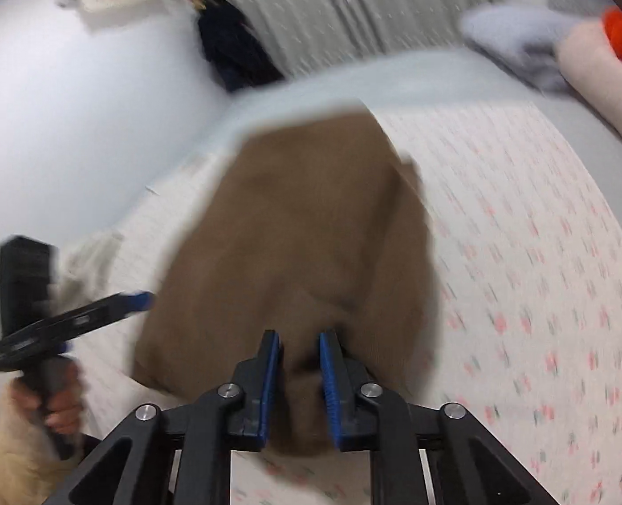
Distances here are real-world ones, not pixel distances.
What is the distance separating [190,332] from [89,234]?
1602 mm

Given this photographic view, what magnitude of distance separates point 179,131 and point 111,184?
0.729 meters

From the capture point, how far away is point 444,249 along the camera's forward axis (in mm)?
240

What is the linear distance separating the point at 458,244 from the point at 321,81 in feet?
3.958

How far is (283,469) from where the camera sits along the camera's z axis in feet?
0.552

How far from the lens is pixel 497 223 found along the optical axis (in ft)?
0.786

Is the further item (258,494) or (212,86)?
(212,86)

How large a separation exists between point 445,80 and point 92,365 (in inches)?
43.55

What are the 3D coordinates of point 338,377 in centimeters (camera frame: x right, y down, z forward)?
(0.9, 4.1, 8.5)

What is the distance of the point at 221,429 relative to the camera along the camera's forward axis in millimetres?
58

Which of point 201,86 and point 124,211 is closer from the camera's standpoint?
point 124,211

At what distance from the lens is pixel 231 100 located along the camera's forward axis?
231.2 cm

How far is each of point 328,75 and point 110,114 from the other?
54.77 inches

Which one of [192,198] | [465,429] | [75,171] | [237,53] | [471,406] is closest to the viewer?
[465,429]

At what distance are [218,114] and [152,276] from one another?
2.209 m

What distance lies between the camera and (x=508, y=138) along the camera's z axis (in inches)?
13.55

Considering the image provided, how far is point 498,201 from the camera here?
25.8 centimetres

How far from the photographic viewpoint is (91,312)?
166 millimetres

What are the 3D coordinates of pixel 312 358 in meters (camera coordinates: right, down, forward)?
(0.001, 0.048, 0.119)

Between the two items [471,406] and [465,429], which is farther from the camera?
[471,406]

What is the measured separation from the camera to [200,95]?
1983 mm

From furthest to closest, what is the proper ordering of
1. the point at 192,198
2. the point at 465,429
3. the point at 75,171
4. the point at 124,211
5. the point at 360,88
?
the point at 124,211 → the point at 75,171 → the point at 360,88 → the point at 192,198 → the point at 465,429

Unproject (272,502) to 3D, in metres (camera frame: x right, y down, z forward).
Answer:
(-0.028, 0.198, 0.150)
